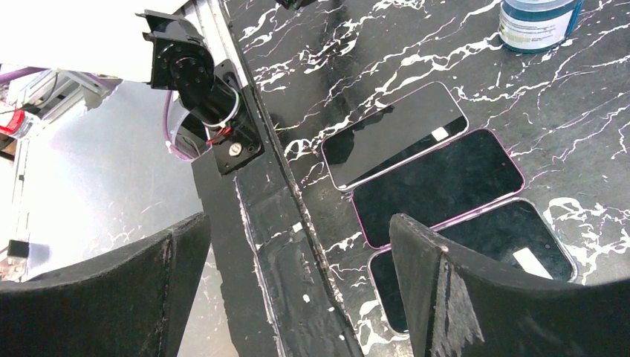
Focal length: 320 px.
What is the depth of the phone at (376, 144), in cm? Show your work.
Actual size ≈ 14.7 cm
Endpoints: (328, 170), (456, 103)
Apparent size = √((456 − 328)² + (170 − 103)²) = 144 px
Depth = focal length × actual size / apparent size = 320 × 14.7 / 144 = 32.7 cm
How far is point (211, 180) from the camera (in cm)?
43.7
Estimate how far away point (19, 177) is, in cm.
68.3
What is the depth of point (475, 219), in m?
0.277
